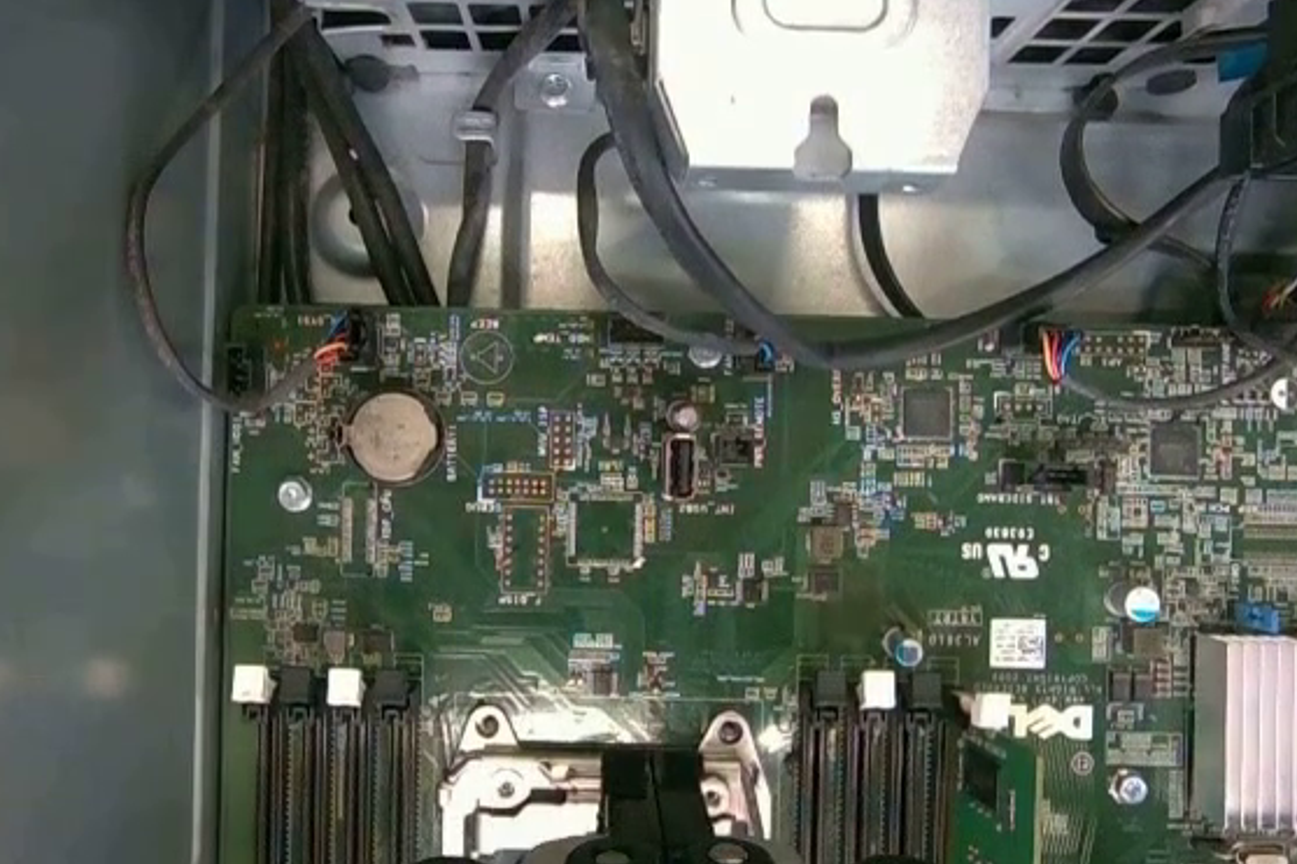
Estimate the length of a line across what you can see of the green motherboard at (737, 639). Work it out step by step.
Physical size ~ 22.6 cm
Opposite edges: (223, 623), (1196, 654)
Apparent size = sqrt((1196 - 223)**2 + (654 - 623)**2) = 973 px
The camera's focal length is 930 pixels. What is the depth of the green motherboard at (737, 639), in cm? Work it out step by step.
Distance = focal length * physical size / apparent size = 930 * 22.6 / 973 = 21.6 cm
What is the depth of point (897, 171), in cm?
13.3
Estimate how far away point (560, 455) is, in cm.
21.4
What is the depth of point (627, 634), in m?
0.214
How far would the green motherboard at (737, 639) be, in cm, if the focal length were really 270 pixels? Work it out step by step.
Distance = focal length * physical size / apparent size = 270 * 22.6 / 973 = 6.3 cm
